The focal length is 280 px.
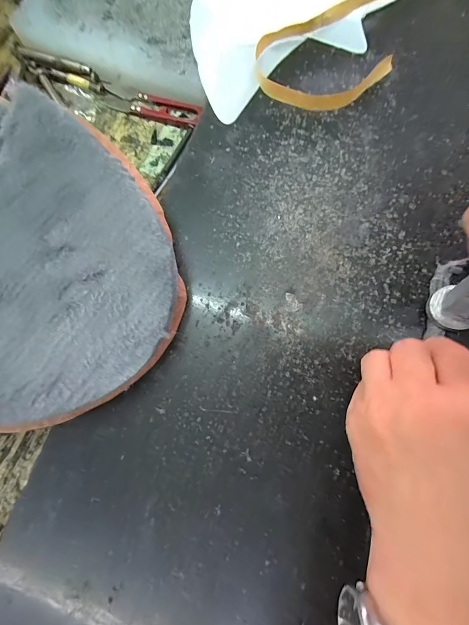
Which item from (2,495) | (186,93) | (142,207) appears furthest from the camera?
(186,93)

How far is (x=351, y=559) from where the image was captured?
169 millimetres

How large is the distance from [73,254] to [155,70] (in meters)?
0.199

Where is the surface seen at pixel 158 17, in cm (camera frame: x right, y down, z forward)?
(-7.0, -27.3, 26.3)

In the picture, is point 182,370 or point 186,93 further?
point 186,93

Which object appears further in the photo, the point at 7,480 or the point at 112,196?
the point at 7,480

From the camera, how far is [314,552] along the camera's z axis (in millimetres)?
172

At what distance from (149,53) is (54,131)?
0.444 ft

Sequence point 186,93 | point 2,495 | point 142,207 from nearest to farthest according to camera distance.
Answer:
point 142,207 < point 2,495 < point 186,93

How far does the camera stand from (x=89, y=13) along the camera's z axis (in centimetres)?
26.5

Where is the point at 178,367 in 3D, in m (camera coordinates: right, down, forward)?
(-0.039, 0.038, 0.197)

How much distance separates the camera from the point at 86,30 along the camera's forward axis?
26.1cm

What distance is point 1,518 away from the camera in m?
0.206

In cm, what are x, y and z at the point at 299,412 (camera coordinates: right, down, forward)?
(4.3, 6.6, 18.9)

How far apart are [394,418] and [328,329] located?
0.268 feet

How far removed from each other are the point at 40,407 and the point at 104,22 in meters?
0.338

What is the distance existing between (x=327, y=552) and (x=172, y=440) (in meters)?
0.116

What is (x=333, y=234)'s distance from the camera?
216 mm

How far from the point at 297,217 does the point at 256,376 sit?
12.5 centimetres

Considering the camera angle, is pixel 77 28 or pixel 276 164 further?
pixel 77 28

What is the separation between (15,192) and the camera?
187 mm

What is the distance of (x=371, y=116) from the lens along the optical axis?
0.236m

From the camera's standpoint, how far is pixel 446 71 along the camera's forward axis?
24.3 cm
